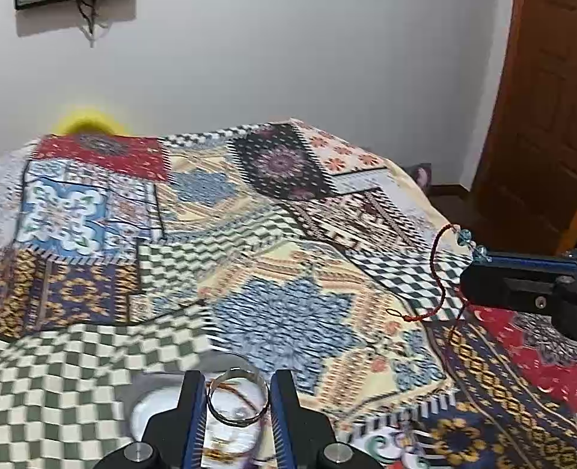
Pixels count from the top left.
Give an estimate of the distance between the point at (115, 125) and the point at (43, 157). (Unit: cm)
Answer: roughly 81 cm
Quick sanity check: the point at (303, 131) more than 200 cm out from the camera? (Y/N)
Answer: N
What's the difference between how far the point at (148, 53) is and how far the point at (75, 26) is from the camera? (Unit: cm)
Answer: roughly 18 cm
